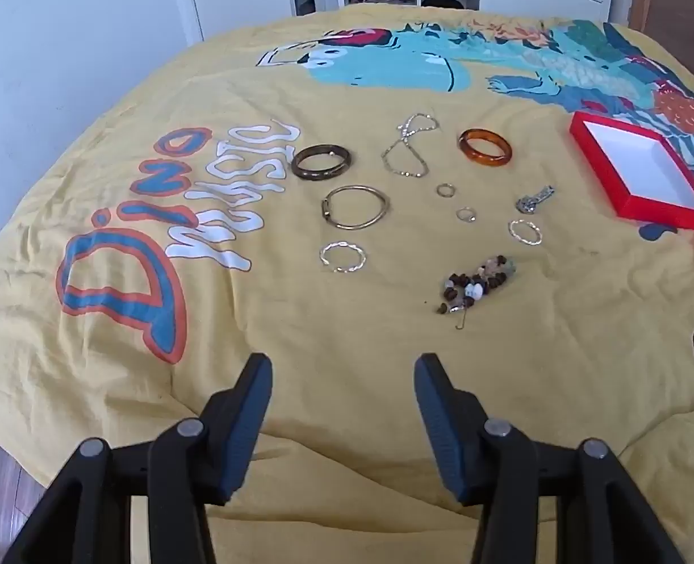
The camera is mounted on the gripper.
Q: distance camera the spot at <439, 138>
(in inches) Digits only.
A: 17.1
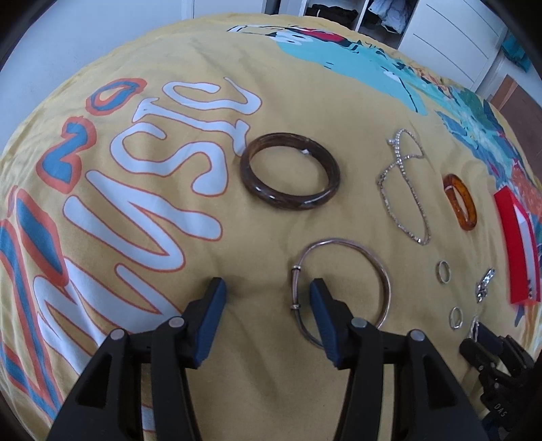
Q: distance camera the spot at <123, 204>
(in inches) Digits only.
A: 4.2
